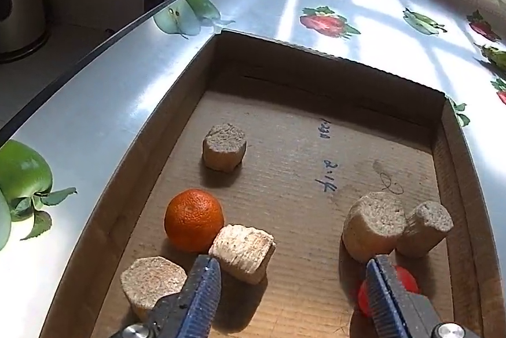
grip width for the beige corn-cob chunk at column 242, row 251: 0.027 m.
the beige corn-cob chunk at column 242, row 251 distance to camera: 0.156 m.
